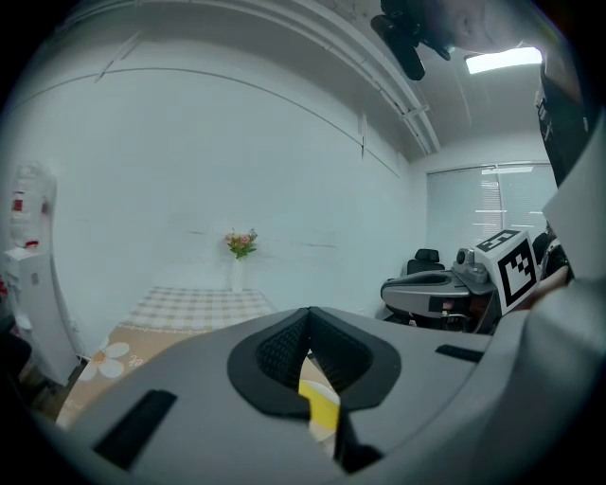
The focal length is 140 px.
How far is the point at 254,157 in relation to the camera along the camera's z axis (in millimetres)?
767

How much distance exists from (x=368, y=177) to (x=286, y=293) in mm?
1353

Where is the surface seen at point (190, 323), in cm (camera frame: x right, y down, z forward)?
(-41.2, 29.9, 38.3)

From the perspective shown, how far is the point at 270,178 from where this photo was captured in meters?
0.830

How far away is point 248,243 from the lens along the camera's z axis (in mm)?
681

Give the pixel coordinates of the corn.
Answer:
[320, 406]

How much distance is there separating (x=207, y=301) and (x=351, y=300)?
1217 mm

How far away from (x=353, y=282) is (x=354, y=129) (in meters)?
1.581

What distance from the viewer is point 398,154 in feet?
5.968

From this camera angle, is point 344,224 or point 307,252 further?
point 344,224

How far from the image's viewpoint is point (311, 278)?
3.385 feet

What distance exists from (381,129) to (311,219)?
1.808m

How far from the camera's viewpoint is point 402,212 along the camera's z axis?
1.840 metres

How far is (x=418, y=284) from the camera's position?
0.135m

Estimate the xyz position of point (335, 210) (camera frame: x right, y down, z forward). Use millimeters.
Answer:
(233, -232, 1120)

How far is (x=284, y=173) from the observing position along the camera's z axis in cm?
87.6

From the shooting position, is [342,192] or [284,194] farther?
[342,192]

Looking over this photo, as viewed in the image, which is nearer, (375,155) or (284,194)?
(284,194)
